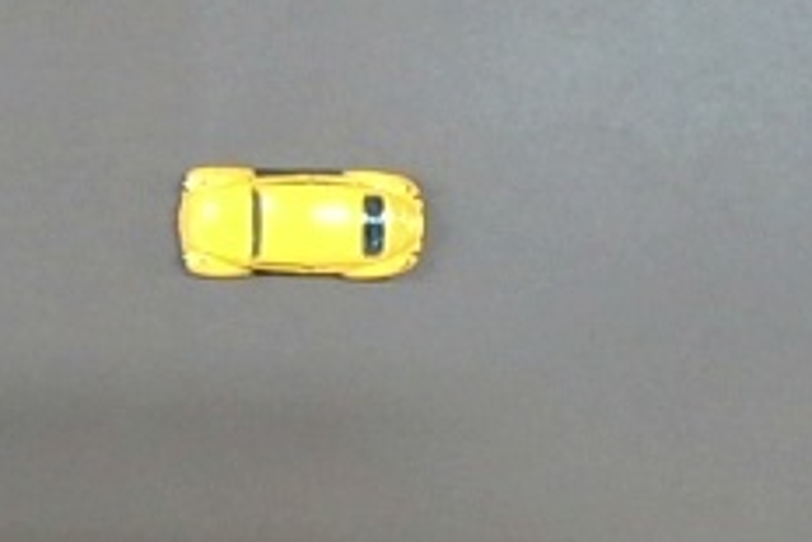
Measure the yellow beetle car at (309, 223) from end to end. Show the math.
True size ≈ 10.4 cm
Opposite edges: (176, 221), (425, 226)
Apparent size = √((425 − 176)² + (226 − 221)²) = 249 px
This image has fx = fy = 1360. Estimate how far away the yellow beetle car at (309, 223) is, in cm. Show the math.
Distance from the camera = focal length × true size / apparent size = 1360 × 10.4 / 249 = 56.8 cm
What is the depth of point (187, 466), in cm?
61.3
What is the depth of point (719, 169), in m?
0.59
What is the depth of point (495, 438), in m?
0.61
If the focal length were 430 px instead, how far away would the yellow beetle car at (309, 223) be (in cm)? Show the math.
Distance from the camera = focal length × true size / apparent size = 430 × 10.4 / 249 = 18.0 cm
